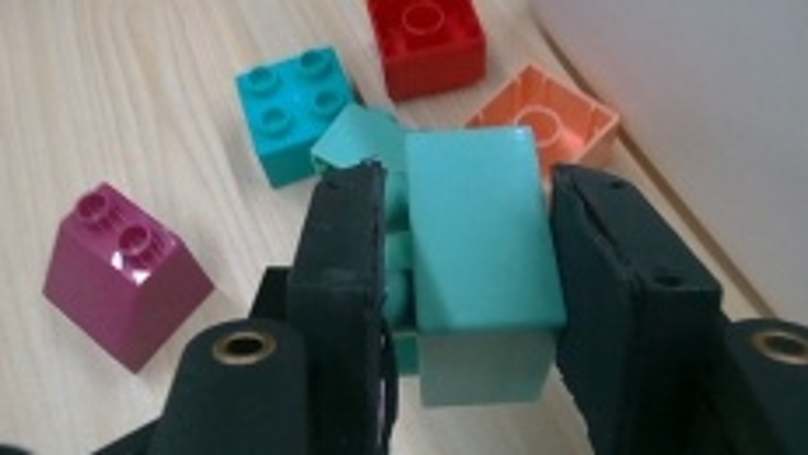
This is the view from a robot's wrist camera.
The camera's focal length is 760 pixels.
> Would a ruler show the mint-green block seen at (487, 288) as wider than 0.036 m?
Nope
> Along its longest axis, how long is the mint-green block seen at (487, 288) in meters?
0.039 m
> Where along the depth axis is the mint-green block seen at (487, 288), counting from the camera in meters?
0.094 m
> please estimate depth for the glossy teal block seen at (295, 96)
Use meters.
0.224 m
